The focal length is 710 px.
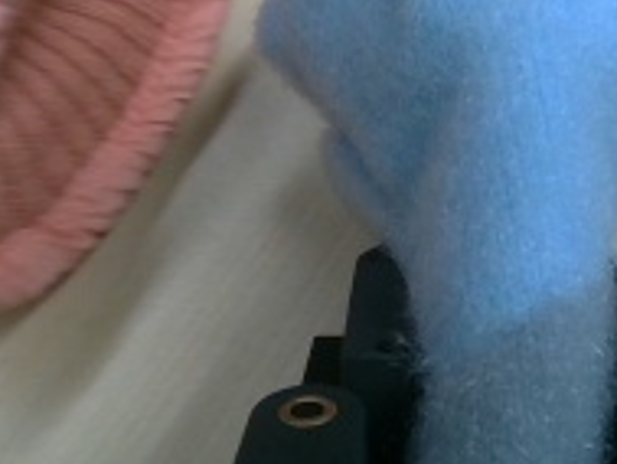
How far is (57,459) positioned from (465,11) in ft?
0.314

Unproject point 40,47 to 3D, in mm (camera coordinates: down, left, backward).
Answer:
(-30, 43, -124)

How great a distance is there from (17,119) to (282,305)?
2.09 inches

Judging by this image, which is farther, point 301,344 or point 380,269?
point 301,344

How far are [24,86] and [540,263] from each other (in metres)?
0.088

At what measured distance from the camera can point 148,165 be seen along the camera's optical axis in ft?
0.449

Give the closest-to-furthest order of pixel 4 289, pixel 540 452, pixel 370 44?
pixel 540 452 → pixel 370 44 → pixel 4 289

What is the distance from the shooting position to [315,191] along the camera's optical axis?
0.475 feet

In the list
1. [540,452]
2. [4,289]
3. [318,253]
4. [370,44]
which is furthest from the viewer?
[318,253]

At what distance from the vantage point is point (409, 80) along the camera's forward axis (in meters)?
0.087

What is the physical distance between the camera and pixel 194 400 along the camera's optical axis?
127 millimetres

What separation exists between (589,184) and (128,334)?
0.087 m

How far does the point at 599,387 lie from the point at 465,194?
2.6 centimetres

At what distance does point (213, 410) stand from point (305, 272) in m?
0.030

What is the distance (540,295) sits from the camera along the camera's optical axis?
0.073 metres

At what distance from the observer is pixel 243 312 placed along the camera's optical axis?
0.439 feet

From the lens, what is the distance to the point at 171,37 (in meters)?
0.142

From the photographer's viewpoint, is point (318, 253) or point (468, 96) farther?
point (318, 253)

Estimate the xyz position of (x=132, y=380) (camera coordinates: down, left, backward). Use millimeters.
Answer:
(26, 30, -128)

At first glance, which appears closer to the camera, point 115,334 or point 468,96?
point 468,96

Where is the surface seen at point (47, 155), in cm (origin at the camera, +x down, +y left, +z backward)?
(-1.2, 4.2, -12.4)

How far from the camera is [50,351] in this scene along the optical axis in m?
0.131

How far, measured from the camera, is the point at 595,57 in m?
0.080
